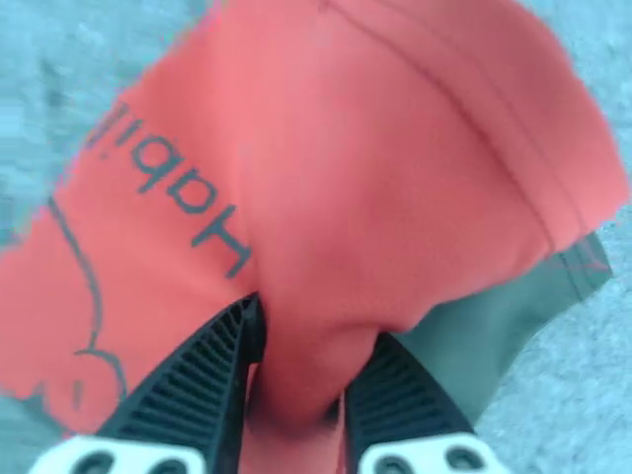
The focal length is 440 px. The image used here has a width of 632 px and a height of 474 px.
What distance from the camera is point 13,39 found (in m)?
0.16

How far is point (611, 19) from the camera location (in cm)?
21.2

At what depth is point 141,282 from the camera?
0.506 ft

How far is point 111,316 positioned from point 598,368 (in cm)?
23.1

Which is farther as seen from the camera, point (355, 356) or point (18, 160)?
point (18, 160)

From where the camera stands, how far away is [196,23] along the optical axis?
173mm

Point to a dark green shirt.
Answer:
(483, 340)

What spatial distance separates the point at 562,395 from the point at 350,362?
0.564ft

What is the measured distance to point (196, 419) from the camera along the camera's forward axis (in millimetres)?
87

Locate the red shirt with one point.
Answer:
(346, 148)

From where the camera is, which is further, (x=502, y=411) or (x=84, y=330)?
(x=502, y=411)

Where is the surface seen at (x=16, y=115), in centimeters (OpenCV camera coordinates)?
(-11.4, -4.5, 16.3)

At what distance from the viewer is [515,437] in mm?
223

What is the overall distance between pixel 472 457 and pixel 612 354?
7.79 inches

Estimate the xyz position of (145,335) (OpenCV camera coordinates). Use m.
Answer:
(-0.062, 0.033, 0.153)

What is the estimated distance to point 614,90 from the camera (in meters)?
0.22

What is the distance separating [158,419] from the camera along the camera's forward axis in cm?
8.4

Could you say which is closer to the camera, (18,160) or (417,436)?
(417,436)
